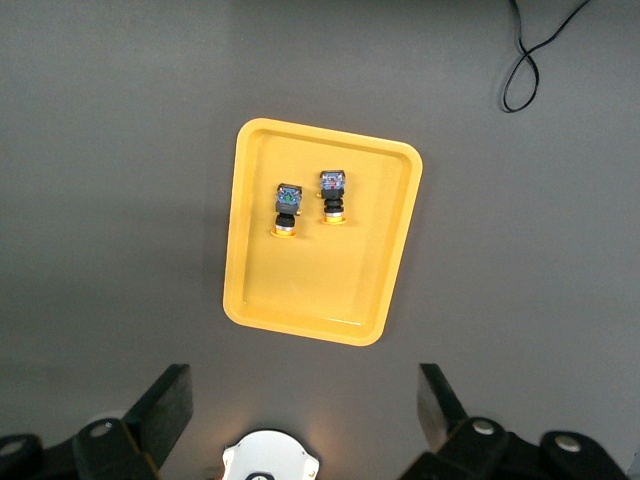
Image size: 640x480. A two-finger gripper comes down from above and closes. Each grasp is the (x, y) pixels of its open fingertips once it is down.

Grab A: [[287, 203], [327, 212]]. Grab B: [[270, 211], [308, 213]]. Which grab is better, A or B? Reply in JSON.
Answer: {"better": "B", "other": "finger_hits_object"}

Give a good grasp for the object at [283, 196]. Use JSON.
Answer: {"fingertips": [[271, 206], [307, 212]]}

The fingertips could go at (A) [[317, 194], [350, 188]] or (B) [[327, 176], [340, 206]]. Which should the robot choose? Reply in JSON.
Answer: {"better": "A", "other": "too_narrow"}

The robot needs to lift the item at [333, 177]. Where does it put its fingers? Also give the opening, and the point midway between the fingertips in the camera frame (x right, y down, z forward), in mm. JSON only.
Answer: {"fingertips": [[315, 196], [350, 195]], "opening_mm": 53, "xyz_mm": [15, -69, 588]}

